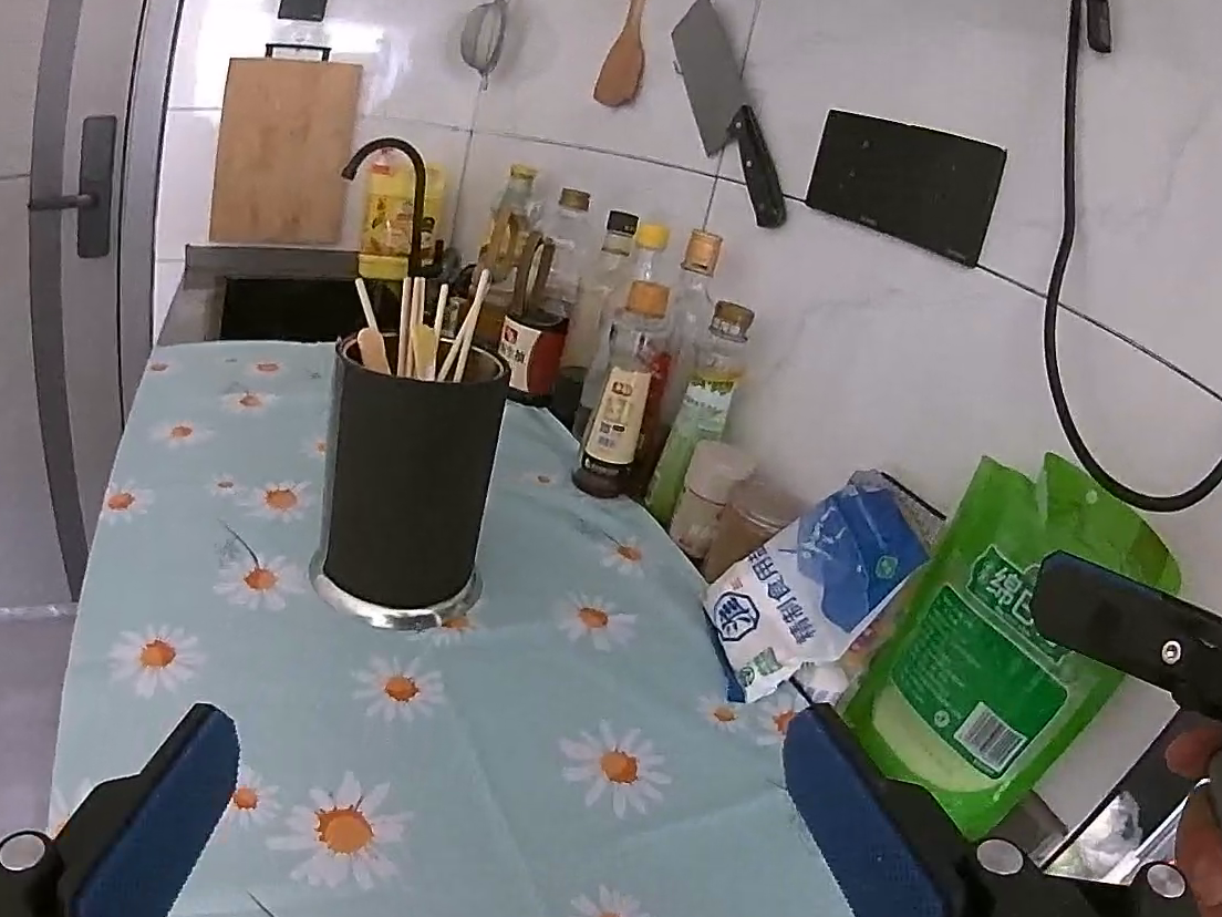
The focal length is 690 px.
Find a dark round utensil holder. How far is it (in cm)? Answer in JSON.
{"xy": [411, 449], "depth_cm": 37.5}
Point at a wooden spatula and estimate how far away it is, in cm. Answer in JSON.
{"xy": [620, 79], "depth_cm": 70.0}
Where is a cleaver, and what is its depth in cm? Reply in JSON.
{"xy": [724, 114], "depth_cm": 54.9}
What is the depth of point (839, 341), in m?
0.479
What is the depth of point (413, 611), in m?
0.437
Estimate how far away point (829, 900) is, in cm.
29.8
